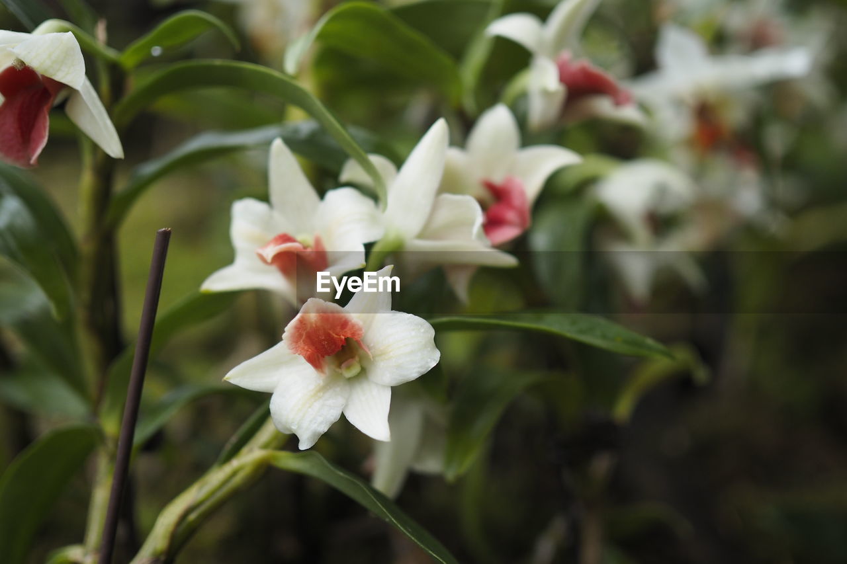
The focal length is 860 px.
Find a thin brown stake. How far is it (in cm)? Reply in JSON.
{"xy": [135, 394], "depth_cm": 24.9}
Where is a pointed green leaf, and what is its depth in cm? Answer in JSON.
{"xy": [249, 83], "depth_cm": 29.3}
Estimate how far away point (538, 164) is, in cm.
31.0
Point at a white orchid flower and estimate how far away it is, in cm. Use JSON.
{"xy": [339, 365], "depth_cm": 25.1}
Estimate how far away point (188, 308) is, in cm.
29.3
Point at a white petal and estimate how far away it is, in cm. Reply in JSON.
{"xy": [417, 184], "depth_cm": 26.7}
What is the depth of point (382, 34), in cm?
32.7
